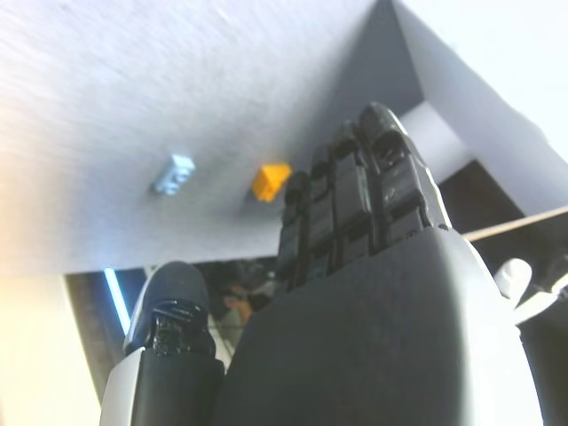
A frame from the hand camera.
Determine whether the spot at x=314, y=109 is positioned farther from the camera than the spot at x=201, y=35. Answer: Yes.
Identify whichever of the spot at x=247, y=195 and the spot at x=39, y=398 lies farther from the camera. Answer: The spot at x=39, y=398.
Which of the spot at x=63, y=114 and the spot at x=319, y=121 is the camera farther from? Answer: The spot at x=319, y=121.
How far away does the spot at x=67, y=386 sit from the point where this was shot? A rough figure will do. Answer: 40 cm.
The spot at x=39, y=398 from the spot at x=319, y=121, distance? A rough figure will do. Answer: 50 cm.
